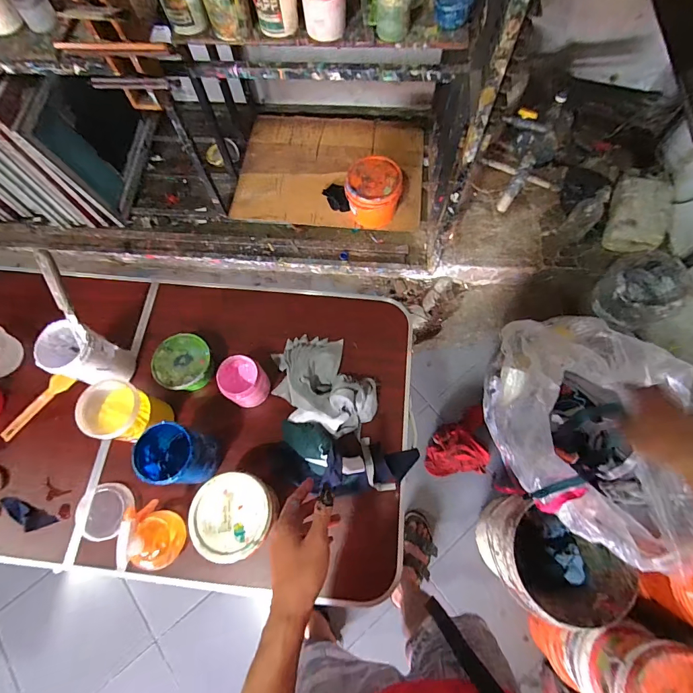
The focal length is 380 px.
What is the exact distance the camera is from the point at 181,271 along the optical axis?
5.726 feet

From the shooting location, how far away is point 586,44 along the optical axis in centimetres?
144.7

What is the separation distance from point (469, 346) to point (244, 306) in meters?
0.99

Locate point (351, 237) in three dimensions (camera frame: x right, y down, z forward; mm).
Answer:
(21, -465, 1607)

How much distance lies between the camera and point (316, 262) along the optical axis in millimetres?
1488

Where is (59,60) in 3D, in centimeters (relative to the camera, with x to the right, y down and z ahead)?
(-82.8, -82.6, 108.9)

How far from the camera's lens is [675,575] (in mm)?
794

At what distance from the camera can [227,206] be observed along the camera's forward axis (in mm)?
1672

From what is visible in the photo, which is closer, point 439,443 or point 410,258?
point 439,443

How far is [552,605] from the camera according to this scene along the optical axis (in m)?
1.04

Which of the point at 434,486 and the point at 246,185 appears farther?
the point at 246,185

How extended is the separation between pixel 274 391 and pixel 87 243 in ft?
4.87

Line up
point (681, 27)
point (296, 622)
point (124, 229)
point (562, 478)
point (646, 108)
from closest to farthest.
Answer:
point (296, 622) → point (562, 478) → point (681, 27) → point (646, 108) → point (124, 229)

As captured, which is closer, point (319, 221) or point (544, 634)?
point (544, 634)

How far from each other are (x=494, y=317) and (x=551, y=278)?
0.25m

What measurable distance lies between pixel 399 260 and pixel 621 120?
0.91 meters

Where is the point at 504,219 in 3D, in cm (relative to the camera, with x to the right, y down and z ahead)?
(64.5, -51.9, 153.6)

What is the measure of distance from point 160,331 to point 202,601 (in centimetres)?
97.1

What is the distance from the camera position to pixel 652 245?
1.35 metres

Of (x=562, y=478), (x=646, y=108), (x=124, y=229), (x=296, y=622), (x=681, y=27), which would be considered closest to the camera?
(x=296, y=622)

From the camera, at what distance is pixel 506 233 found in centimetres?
152.0

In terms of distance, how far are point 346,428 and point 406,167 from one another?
1.40 m

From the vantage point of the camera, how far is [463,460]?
1342mm
